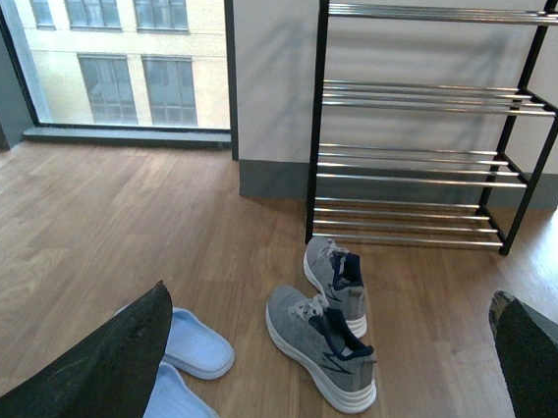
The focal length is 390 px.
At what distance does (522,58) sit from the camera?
901mm

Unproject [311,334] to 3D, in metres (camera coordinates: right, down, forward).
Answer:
(0.054, 0.204, 0.633)

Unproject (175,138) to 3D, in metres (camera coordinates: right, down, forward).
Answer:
(-0.404, -0.274, 1.549)

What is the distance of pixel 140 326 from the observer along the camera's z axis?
0.274ft

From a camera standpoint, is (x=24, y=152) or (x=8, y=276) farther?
(x=24, y=152)

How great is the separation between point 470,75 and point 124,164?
1144mm

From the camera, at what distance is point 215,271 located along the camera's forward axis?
0.89 meters

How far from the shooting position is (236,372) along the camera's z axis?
667 mm

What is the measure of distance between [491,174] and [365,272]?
1.596ft

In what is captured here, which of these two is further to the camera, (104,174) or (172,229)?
(104,174)

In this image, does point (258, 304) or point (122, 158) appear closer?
point (258, 304)

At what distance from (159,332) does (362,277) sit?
804 mm

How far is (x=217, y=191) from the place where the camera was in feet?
4.02

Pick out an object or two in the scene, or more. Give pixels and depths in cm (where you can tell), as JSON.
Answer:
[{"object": "sneakers", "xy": [322, 343], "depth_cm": 61.5}, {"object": "rack", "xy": [420, 123]}]

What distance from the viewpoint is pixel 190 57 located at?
5.259ft

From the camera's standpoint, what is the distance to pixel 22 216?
113.0 cm

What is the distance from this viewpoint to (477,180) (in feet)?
3.63

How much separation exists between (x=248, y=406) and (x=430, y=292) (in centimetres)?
44.5
